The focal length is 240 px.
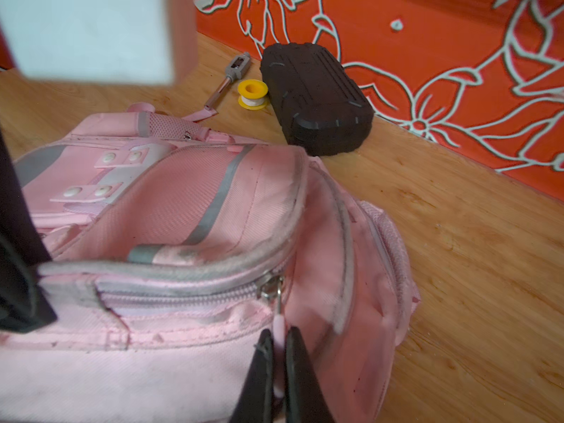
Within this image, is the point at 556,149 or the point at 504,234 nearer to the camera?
the point at 504,234

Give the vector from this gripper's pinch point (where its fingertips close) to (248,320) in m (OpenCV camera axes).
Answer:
(-0.012, -0.006, 0.003)

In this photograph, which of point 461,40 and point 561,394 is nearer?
point 561,394

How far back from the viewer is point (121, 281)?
3.48 inches

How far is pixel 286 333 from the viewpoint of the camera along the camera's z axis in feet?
0.295

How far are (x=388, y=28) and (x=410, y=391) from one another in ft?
1.631

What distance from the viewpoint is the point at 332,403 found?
0.396 feet

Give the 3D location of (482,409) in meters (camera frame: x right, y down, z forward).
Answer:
(0.190, 0.175, 0.231)

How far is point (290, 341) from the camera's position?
85 millimetres

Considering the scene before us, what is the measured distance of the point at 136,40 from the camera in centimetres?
4.0

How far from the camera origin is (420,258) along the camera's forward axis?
312 millimetres

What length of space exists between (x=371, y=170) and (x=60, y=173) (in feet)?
1.270

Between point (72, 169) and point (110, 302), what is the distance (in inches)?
7.05

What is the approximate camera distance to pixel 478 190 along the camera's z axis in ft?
1.271

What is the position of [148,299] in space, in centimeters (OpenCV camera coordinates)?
(-5.2, 3.2, 9.4)

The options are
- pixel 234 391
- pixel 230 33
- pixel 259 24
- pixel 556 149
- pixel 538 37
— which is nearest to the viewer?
pixel 234 391

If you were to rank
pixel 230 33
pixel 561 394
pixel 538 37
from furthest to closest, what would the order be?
pixel 230 33
pixel 538 37
pixel 561 394

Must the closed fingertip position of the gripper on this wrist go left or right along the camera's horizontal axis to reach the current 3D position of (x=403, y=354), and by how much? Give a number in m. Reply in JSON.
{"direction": "right", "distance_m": 0.127}

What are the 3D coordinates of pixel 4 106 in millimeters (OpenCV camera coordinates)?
(-474, -167, 396)

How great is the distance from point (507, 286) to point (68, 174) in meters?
0.493

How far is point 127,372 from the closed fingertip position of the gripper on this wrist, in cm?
6.1

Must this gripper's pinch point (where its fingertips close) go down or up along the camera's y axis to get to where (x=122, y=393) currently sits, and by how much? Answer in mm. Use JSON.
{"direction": "down", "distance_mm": 20}

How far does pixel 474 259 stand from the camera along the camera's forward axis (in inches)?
12.53

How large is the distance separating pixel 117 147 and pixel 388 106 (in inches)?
18.91

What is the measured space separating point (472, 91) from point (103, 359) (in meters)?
0.550

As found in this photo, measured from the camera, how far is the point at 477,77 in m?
0.378

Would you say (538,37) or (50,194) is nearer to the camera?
(50,194)
